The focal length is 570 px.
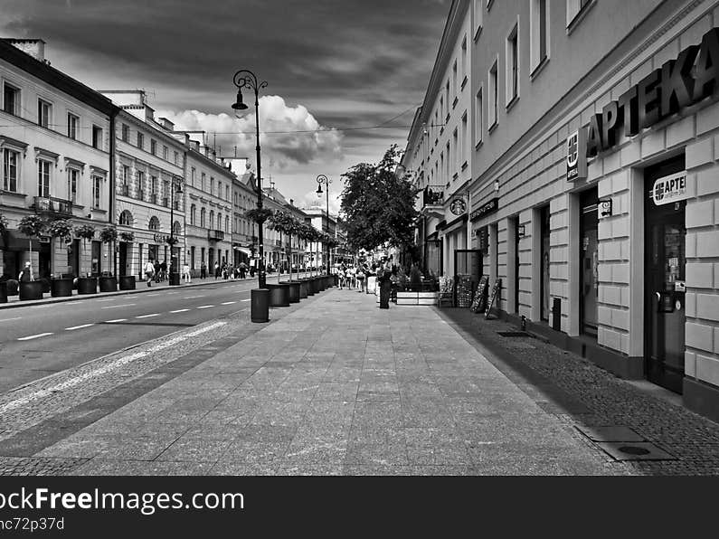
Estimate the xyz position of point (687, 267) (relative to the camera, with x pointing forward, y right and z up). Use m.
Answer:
(6.15, 3.50, 0.02)

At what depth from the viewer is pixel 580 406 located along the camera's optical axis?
20.5 ft

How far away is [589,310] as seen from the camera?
9980 millimetres

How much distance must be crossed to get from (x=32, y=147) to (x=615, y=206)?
3331 cm

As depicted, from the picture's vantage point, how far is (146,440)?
4890 mm

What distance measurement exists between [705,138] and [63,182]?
3760cm

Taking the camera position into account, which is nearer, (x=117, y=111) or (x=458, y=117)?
(x=458, y=117)

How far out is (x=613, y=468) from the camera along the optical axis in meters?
4.29

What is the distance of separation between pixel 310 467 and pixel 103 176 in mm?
42184

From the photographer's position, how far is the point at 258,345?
1077 centimetres

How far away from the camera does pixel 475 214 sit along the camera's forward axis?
19848 millimetres

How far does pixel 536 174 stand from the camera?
12.7 meters

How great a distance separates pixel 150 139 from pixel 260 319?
40.6 meters

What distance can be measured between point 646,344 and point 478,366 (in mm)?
2278

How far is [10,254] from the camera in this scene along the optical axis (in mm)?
30510

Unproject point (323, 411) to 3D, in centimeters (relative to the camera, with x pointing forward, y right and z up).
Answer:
(595, -38, -147)

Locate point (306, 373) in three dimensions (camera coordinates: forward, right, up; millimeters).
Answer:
(7963, -742, -1452)

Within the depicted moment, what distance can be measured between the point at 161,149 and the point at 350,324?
144 feet

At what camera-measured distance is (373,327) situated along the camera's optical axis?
1380 cm

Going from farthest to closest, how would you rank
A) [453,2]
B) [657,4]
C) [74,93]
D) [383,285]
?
[74,93] > [453,2] > [383,285] > [657,4]

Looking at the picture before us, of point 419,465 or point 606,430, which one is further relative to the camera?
point 606,430

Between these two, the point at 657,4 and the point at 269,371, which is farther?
the point at 269,371

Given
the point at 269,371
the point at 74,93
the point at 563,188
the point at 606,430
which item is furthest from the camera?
the point at 74,93
